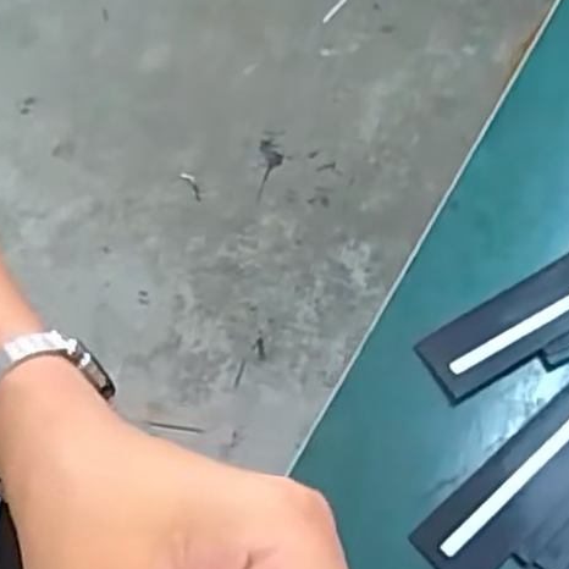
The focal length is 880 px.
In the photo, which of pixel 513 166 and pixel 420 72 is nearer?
pixel 513 166

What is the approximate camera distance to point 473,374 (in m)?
0.354

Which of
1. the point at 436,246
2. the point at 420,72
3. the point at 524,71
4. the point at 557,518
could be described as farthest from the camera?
the point at 420,72

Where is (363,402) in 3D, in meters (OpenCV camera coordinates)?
(0.032, 0.048, 0.355)

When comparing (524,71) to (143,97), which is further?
(143,97)

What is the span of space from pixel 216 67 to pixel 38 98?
299mm

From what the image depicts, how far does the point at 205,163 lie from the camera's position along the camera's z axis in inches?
53.48

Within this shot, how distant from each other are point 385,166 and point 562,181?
94.5 centimetres

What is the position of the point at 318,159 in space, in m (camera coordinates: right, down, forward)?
(0.051, -0.190, 1.341)

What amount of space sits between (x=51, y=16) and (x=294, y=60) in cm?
42.5

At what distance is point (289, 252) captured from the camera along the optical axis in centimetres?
126.3

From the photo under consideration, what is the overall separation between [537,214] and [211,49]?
3.766 ft

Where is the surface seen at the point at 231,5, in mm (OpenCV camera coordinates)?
(-90, -475, 1513)

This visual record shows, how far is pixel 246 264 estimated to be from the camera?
125.7 cm

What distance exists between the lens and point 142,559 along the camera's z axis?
0.669 feet

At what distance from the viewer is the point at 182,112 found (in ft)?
4.633

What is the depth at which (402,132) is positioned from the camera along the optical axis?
134.6 centimetres

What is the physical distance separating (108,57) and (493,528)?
4.198 ft

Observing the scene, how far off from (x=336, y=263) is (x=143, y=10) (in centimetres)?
57.7

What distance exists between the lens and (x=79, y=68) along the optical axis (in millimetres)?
1462

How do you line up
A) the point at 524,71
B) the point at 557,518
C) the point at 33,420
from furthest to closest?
the point at 524,71, the point at 557,518, the point at 33,420

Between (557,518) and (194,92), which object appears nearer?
(557,518)

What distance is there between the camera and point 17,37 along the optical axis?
152.2cm
